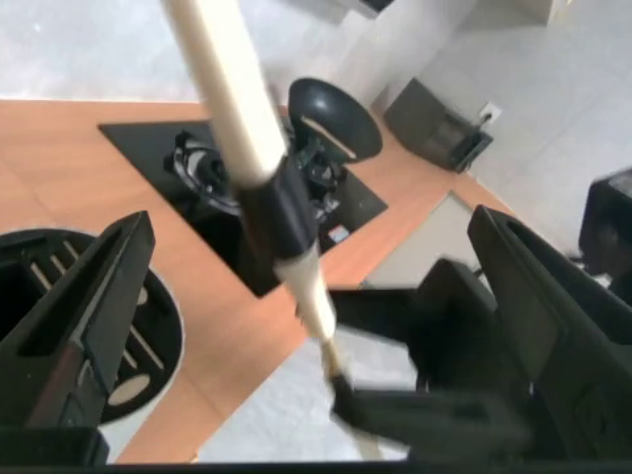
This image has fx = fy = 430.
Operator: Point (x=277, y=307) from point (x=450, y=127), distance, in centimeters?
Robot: It's about 126.3 cm.
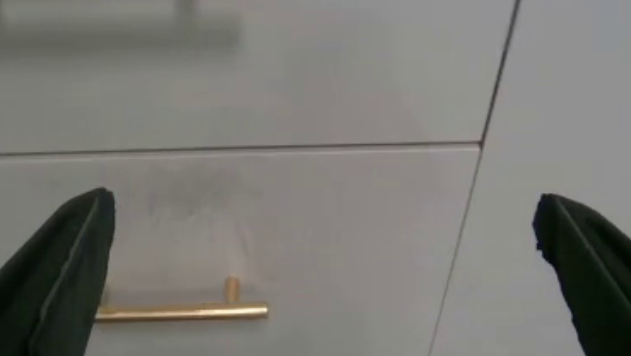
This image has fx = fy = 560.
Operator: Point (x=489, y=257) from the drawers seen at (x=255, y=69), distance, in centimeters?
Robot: It's about 22.0 cm.
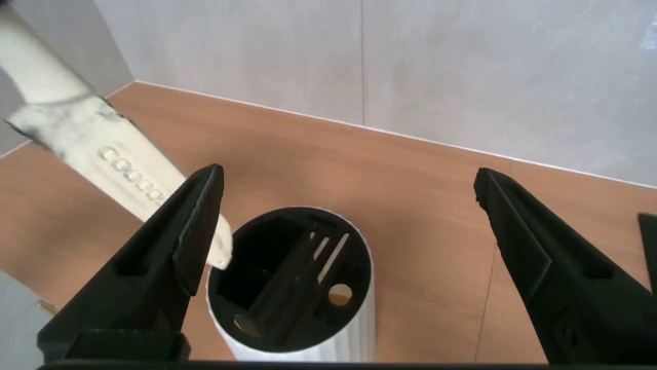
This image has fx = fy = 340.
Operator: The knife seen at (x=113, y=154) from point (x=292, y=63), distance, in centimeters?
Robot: It's about 61.7 cm.
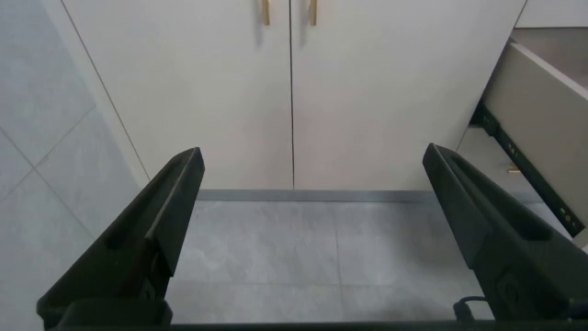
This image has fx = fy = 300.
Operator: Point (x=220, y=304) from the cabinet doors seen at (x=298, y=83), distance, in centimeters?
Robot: It's about 55.4 cm.
